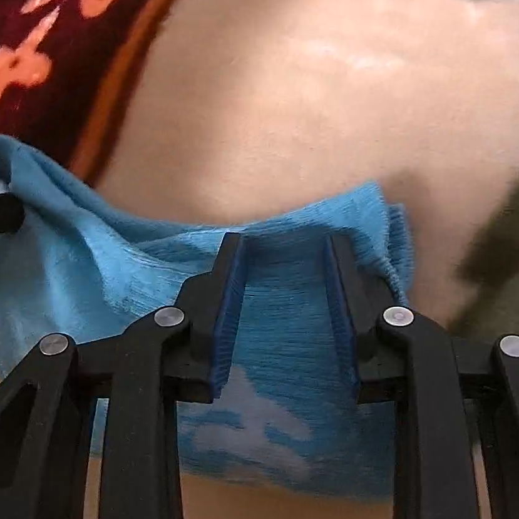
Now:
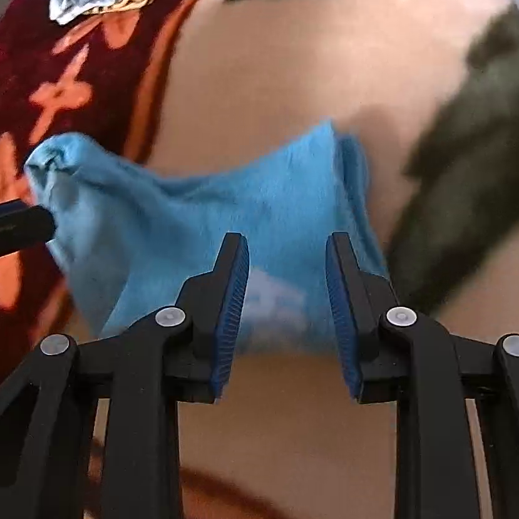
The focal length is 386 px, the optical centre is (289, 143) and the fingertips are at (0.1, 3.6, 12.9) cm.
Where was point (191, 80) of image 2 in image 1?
[173, 75]
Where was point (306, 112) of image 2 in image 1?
[331, 154]
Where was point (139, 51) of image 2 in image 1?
[115, 25]
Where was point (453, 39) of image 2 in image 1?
out of view
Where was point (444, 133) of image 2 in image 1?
out of view
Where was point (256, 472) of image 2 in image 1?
out of view
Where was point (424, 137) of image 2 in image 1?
[495, 222]
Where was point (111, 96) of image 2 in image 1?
[71, 78]
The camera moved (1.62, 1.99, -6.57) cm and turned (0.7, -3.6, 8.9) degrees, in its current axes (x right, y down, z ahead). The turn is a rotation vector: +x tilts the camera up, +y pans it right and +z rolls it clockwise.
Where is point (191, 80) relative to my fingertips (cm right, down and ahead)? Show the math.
Match in image 1: (173, 75)
Lens distortion: small
Without the rotation = (173, 75) rotated by (-0.7, 3.6, -8.9) degrees = (191, 98)
Shift in y = 98 - 80 = 18 px
Pixels from centre = 98 - 143 = -45 px
Depth = (focal length * move down - pixels from centre * move ahead) / shift = (386 * 1.99 - (-45) * (-6.57)) / 18 = (768.14 - 295.65) / 18 = 472.49 / 18 = 26.2 cm
Right of the camera ~ -6.9 cm
Down from the camera ~ -4.4 cm
Offset = (right, down, depth) - fingertips = (-6.9, -4.4, 26.2) - (0.1, 3.6, 12.9) = (-7.0, -8.0, 13.3) cm
Would the fingertips close on that exact spot? no
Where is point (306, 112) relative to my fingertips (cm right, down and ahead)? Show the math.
Match in image 1: (331, 154)
Lens distortion: small
Without the rotation = (331, 154) rotated by (-0.7, 3.6, -8.9) degrees = (357, 150)
Shift in x = 357 - 306 = 51 px
Pixels from centre = 357 - 289 = 68 px
Depth = (focal length * move right - pixels from centre * move ahead) / shift = (386 * 1.62 - 68 * (-6.57)) / 51 = (625.32 - (-446.76)) / 51 = 1072.08 / 51 = 21.0 cm
Right of the camera = (x - centre x) * depth / focal length = (306 - 289) * 21.0 / 386 = 0.9 cm
Down from the camera = (y - centre y) * depth / focal length = (112 - 143) * 21.0 / 386 = -1.7 cm
Offset = (right, down, depth) - fingertips = (0.9, -1.7, 21.0) - (0.1, 3.6, 12.9) = (0.8, -5.3, 8.1) cm
Would the fingertips close on that exact spot? no
